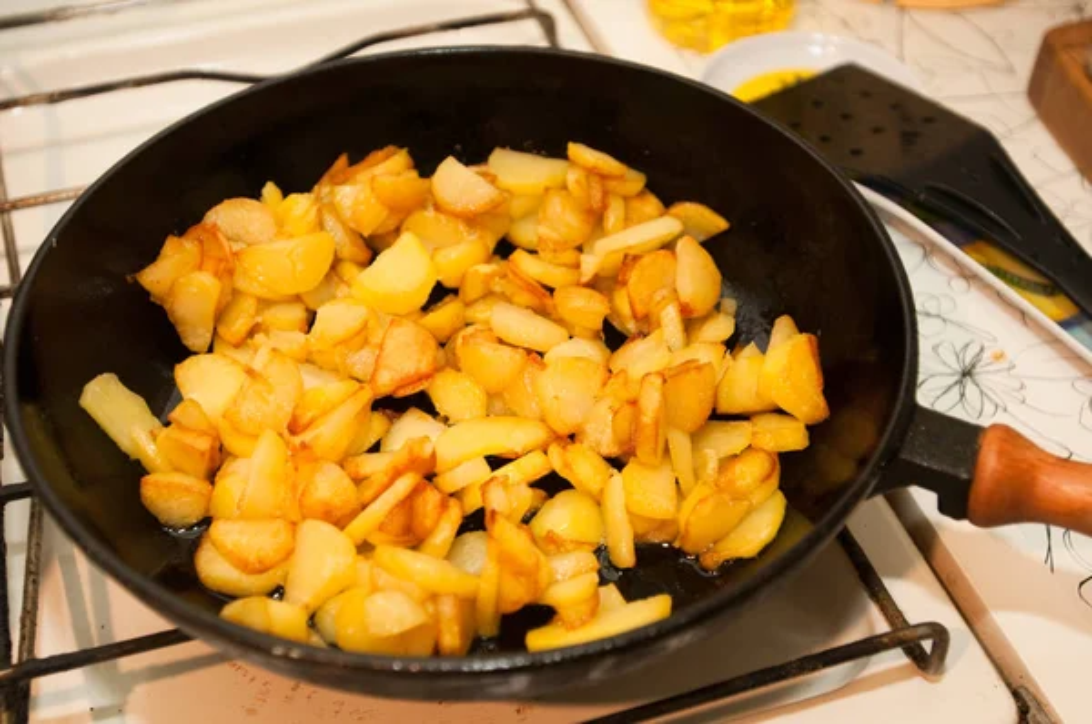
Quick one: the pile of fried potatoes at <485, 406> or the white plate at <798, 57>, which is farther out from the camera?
The white plate.
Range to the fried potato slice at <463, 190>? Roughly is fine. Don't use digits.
Twenty inches.
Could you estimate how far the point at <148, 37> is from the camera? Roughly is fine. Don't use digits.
Twenty-five inches.
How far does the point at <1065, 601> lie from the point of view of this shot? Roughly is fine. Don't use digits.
Eighteen inches.
